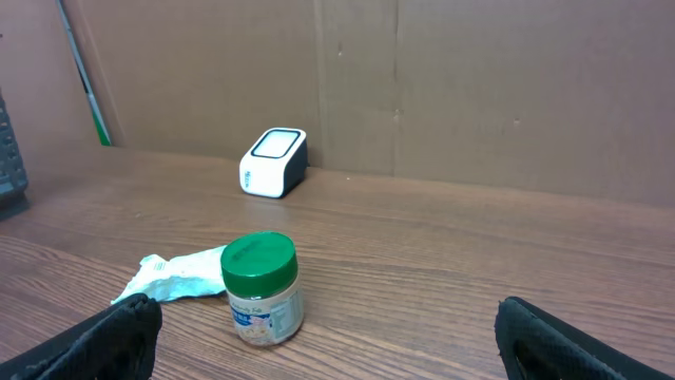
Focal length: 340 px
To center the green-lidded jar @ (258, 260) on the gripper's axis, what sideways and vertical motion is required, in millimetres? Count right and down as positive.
(-66, 106)
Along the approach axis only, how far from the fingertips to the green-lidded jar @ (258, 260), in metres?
0.168
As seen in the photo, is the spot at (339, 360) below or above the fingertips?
below
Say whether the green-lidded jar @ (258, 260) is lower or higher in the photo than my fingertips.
higher
